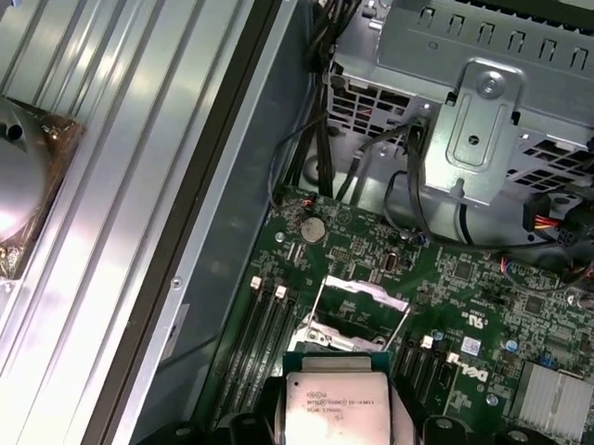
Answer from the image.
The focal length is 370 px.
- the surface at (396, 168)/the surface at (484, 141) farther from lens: surface at (396, 168)
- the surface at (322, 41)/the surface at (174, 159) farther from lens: surface at (174, 159)
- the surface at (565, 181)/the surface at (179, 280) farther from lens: surface at (565, 181)
